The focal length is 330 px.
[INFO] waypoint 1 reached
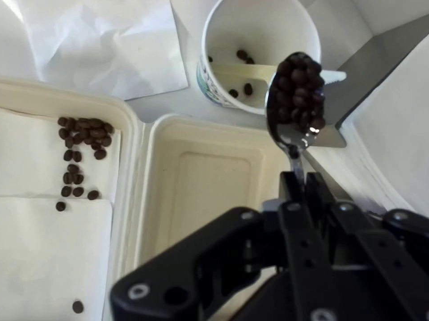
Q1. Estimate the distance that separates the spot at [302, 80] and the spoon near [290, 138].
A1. approx. 0.030 meters

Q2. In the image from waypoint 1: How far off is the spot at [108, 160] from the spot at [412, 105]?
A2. approx. 0.266 meters

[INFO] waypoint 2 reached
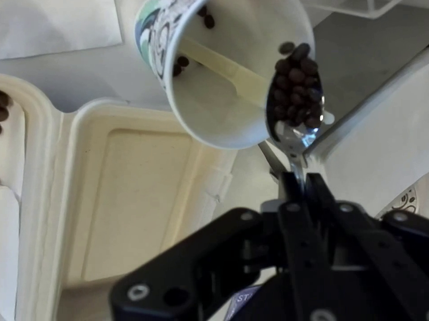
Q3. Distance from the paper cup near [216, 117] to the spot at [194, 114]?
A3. approx. 0.015 meters

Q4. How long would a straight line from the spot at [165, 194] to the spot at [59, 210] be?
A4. approx. 0.108 meters

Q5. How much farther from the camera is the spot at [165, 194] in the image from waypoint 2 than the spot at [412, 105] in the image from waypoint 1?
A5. 0.085 meters

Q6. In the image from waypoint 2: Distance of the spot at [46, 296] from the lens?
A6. approx. 0.274 meters

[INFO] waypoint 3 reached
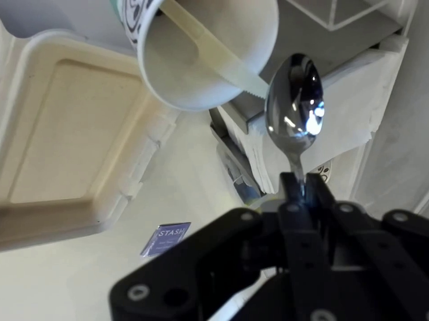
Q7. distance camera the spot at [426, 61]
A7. approx. 0.295 meters

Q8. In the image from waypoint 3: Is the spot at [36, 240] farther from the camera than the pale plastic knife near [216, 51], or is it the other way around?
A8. the spot at [36, 240]

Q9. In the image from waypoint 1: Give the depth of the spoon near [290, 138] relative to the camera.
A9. approx. 0.171 meters

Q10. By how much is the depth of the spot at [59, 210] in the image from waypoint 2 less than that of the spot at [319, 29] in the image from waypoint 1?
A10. 0.117 meters

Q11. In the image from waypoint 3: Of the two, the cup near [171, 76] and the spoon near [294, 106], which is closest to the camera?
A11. the spoon

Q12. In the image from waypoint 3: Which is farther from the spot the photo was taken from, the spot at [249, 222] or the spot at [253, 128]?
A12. the spot at [253, 128]

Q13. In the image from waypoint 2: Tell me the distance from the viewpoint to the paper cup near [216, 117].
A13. approx. 0.208 meters

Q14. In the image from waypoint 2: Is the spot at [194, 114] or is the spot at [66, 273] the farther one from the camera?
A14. the spot at [66, 273]

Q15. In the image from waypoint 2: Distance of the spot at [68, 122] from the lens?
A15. approx. 0.213 meters

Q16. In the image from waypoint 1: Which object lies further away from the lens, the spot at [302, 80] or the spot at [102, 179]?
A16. the spot at [102, 179]

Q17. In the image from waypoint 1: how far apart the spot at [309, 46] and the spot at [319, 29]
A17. approx. 0.138 meters

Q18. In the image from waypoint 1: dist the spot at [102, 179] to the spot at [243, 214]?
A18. approx. 0.228 meters

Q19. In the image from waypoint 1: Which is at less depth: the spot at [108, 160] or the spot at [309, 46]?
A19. the spot at [309, 46]

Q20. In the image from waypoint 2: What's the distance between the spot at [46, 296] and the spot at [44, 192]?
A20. approx. 0.101 meters

